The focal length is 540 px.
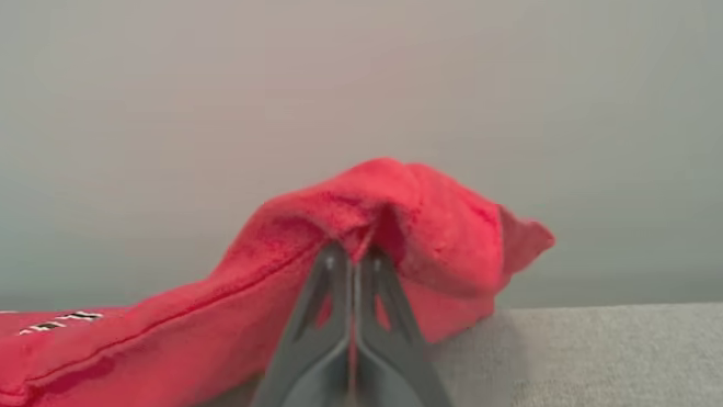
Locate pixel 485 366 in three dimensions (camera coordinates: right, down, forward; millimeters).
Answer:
(55, 72, 240)

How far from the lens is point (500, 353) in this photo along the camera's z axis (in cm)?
24.7

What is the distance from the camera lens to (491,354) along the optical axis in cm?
24.6

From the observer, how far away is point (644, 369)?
0.228 m

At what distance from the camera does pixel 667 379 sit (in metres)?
0.223

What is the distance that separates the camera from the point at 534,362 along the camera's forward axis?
0.240 metres

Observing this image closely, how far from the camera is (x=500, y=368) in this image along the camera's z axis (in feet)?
0.781

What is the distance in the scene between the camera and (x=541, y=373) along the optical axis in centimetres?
23.3

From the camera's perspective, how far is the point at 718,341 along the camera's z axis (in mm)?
236
